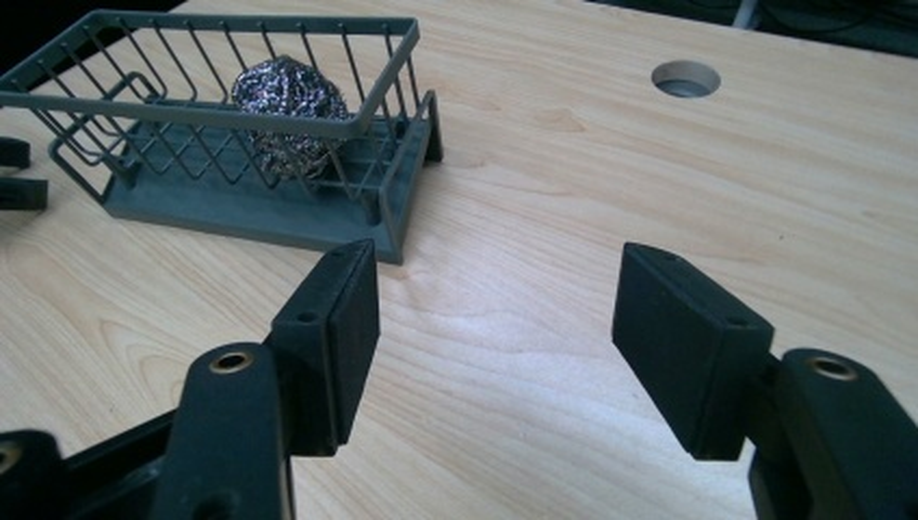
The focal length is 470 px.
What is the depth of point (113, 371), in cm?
26.3
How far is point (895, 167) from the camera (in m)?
0.29
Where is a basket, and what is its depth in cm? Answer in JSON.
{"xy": [161, 139], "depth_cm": 29.2}
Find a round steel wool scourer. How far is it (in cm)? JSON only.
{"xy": [282, 87], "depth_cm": 23.5}
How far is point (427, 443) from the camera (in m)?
0.22
